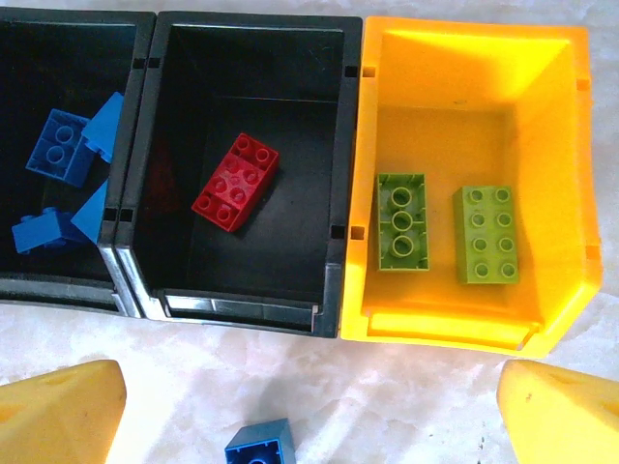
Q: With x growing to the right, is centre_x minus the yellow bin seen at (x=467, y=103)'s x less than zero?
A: yes
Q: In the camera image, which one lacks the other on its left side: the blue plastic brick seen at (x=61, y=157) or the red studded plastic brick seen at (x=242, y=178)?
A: the blue plastic brick
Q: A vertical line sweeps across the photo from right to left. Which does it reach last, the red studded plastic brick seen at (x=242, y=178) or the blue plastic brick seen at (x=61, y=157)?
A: the blue plastic brick
